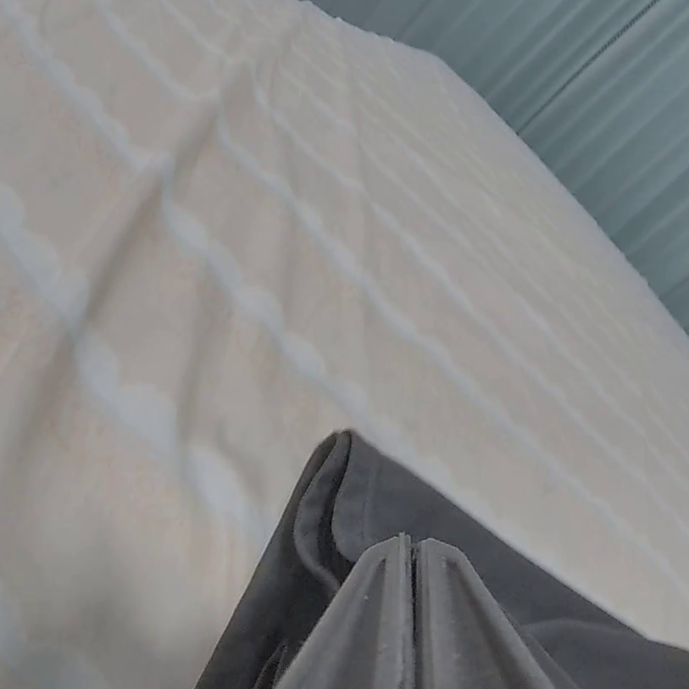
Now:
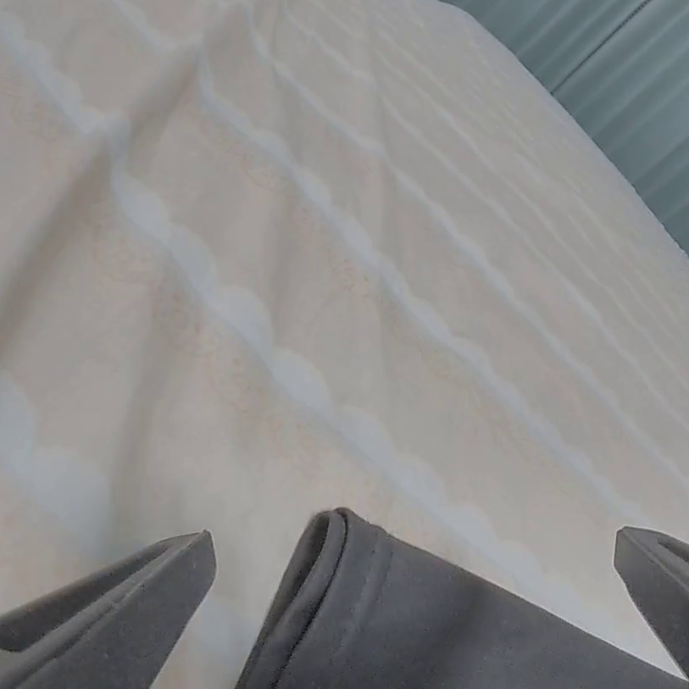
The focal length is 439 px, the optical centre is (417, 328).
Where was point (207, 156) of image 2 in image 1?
[230, 189]
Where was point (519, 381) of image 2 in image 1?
[474, 372]
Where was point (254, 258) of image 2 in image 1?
[269, 266]
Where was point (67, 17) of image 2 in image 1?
[111, 69]
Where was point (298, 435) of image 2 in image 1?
[304, 392]
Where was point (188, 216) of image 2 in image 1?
[220, 233]
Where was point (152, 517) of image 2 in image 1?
[203, 436]
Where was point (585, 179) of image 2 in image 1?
[544, 212]
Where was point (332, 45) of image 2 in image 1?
[319, 96]
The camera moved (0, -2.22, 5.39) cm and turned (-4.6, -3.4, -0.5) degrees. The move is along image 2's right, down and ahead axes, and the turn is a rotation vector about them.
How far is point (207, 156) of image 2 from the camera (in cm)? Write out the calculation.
Same point in image 1: (230, 189)
Lens distortion: too large to triangulate
Estimated depth ≈ 16.4 cm
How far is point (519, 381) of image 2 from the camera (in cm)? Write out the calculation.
Same point in image 1: (474, 372)
Lens distortion: small
Without the rotation = (474, 372) rotated by (4.6, 3.4, 0.5) degrees = (500, 337)
Disparity in y = 337 − 381 = -44 px
Pixels from centre = 337 − 328 = 9 px
Depth = (focal length × move down − pixels from centre × move ahead) / disparity = (439 × (-2.22) − 9 × 5.39) / (-44) = (-974.58 − 48.51) / (-44) = -1023.09 / (-44) = 23.3 cm
